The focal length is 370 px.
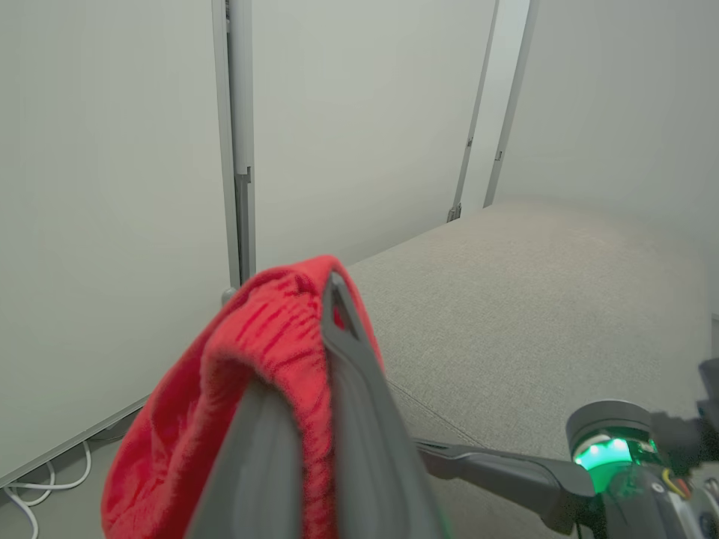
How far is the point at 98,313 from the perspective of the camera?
569 mm

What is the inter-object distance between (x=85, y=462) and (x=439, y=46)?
1367mm

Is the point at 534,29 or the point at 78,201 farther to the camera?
the point at 534,29

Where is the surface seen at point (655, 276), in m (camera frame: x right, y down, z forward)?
(0.558, 0.013, 0.727)

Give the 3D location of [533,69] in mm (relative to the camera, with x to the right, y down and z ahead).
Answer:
(603, -697, 1286)

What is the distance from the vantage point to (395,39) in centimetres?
92.5

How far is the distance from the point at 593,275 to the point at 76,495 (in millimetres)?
995

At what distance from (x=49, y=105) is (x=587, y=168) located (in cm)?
147.2

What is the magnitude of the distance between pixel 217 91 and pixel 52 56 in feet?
0.815

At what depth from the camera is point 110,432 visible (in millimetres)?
700

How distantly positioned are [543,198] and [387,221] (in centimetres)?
63.4

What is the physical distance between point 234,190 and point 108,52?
0.306m

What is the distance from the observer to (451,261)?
695mm

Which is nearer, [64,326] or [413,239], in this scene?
[64,326]

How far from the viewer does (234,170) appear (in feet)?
2.295

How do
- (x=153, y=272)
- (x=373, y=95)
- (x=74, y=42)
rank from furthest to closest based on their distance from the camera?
(x=373, y=95) > (x=153, y=272) > (x=74, y=42)

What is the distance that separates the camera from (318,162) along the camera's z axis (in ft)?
2.846

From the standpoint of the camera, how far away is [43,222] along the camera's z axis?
0.463 m

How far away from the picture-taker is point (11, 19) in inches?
14.41

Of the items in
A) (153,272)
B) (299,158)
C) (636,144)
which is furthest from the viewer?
(636,144)

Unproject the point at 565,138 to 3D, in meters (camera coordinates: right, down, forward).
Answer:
(0.709, -0.457, 1.304)

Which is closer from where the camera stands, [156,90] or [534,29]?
[156,90]

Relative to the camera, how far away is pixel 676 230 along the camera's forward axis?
121.5 centimetres
